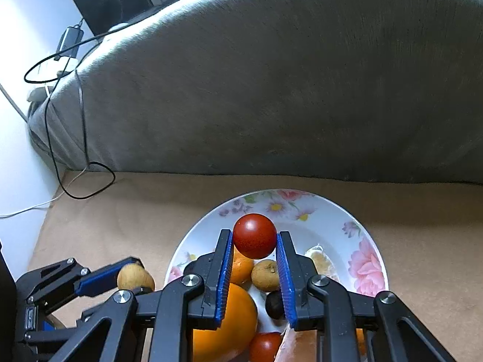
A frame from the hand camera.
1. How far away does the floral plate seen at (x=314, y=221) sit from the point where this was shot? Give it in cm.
16.9 centimetres
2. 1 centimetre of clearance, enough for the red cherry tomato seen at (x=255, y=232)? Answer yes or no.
no
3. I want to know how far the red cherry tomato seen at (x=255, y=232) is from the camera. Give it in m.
0.111 metres
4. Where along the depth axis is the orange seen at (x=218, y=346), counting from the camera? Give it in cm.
10.7 centimetres
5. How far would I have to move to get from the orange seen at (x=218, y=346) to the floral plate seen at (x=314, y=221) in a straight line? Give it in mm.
115 millimetres
